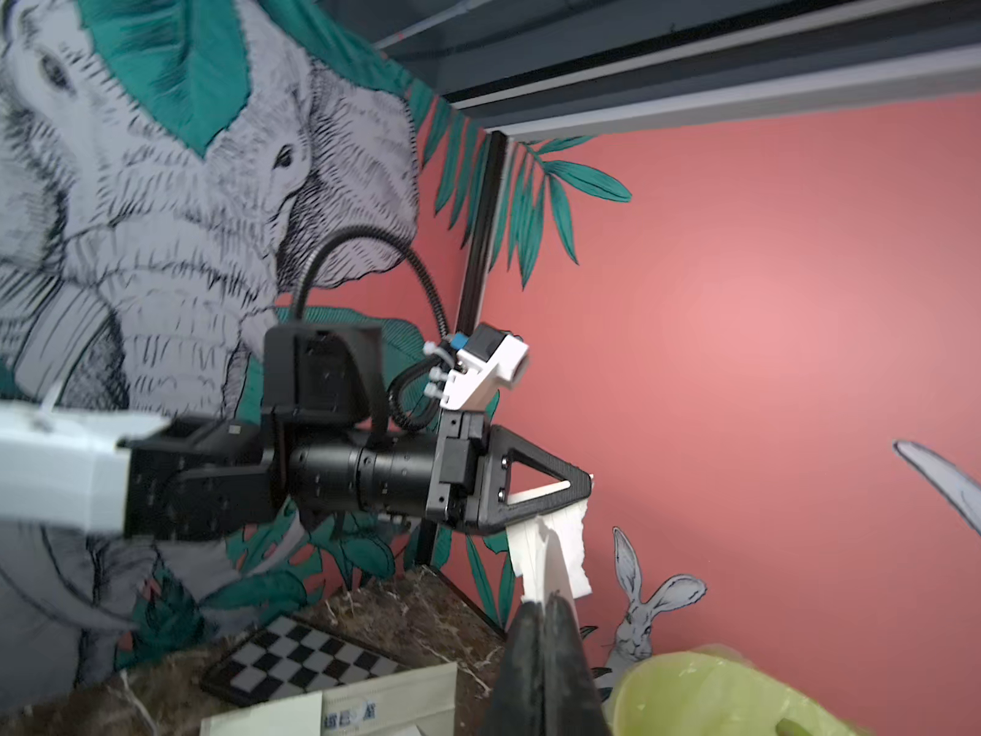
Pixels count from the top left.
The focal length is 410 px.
The approach depth from the fingertips to the torn receipt scrap seen at <525, 550> is about 5.4 inches.
To line up with the torn receipt scrap seen at <525, 550>, the gripper must shift left.
